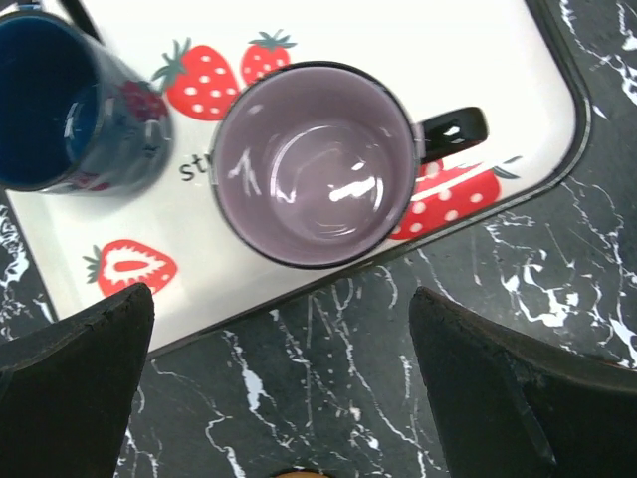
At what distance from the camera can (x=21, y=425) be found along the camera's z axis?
2.80 inches

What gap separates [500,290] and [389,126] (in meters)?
0.136

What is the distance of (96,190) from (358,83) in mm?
160

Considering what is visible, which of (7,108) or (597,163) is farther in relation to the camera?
(597,163)

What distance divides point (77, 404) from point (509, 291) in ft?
0.784

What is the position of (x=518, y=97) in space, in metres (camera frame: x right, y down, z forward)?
(0.113, -0.081, 0.253)

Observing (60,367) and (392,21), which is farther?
(392,21)

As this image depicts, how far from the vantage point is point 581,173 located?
0.840 feet

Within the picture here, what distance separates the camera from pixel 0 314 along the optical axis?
0.303m

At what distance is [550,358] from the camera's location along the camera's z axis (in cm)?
8.6

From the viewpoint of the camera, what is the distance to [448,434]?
0.384ft

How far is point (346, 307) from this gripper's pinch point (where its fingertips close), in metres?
0.131

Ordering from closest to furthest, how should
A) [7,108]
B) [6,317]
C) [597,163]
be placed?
[7,108], [597,163], [6,317]

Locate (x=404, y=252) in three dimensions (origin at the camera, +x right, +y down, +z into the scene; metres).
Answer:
(0.053, 0.008, 0.271)

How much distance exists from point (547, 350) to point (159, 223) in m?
0.247

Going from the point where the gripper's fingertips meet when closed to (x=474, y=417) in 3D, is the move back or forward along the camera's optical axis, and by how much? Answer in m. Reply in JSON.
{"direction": "back", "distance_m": 0.047}

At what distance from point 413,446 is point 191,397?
5.86 inches

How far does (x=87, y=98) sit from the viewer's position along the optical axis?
275mm

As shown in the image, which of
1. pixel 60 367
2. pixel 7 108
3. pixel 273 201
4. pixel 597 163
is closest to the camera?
pixel 60 367

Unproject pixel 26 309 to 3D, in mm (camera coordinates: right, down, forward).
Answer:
(-216, 52, 301)

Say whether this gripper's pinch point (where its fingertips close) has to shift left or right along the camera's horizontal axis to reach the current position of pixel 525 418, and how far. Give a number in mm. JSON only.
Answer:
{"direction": "right", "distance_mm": 51}

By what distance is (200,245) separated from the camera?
11.01 inches

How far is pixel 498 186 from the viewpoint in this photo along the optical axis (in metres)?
0.253

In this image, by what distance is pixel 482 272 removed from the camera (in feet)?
0.866

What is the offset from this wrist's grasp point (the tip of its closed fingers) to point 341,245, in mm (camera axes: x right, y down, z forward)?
(24, -16, 44)

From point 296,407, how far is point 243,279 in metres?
0.091
